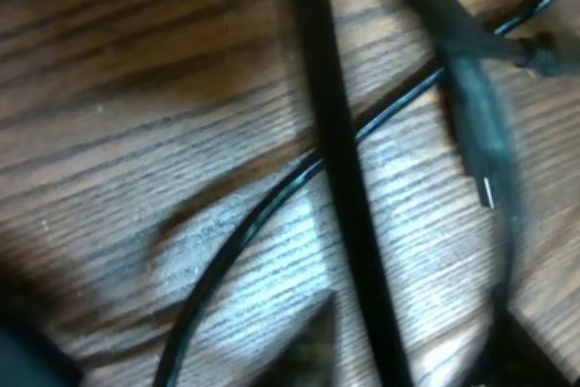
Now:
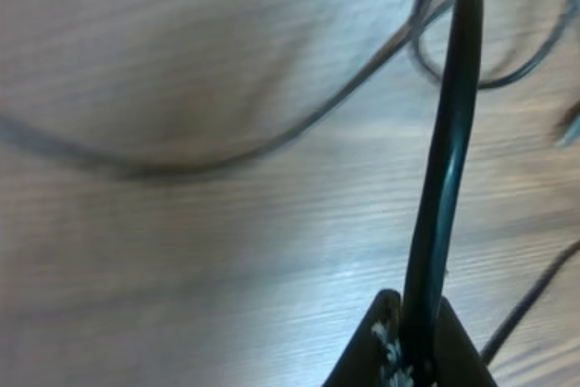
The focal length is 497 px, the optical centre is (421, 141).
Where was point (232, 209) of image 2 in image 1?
out of view
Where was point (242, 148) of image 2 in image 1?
out of view
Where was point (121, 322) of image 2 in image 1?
out of view
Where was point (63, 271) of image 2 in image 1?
out of view
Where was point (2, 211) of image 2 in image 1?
out of view
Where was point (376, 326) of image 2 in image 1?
on the gripper
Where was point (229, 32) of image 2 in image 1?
out of view
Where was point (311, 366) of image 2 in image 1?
out of view
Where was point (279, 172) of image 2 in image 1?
out of view
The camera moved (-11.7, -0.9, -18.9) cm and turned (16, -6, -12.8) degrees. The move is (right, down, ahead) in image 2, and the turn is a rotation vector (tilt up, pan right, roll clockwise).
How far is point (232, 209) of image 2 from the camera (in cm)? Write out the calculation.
Same point in image 1: out of view, so can't triangulate
Depth by eye ≈ 26.3 cm
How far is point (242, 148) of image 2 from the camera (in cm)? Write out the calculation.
Same point in image 1: out of view, so can't triangulate
Depth by eye ≈ 25.8 cm
